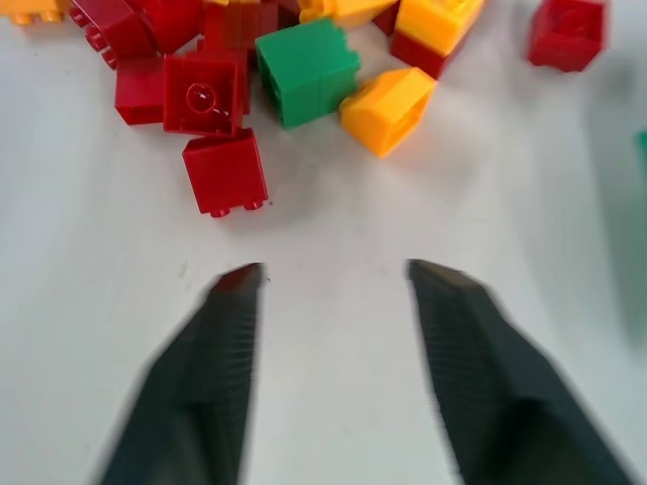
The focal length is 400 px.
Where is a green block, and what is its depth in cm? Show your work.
Position in the image: (308, 68)
Endpoints: (295, 27), (326, 113)
Apparent span = √((326 − 295)² + (113 − 27)²) = 91 px
True span ≈ 4.3 cm
Depth = focal length × true span / apparent span = 400 × 4.3 / 91 = 18.9 cm
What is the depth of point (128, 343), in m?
0.175
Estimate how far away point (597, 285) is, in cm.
18.9
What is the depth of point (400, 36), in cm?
20.5
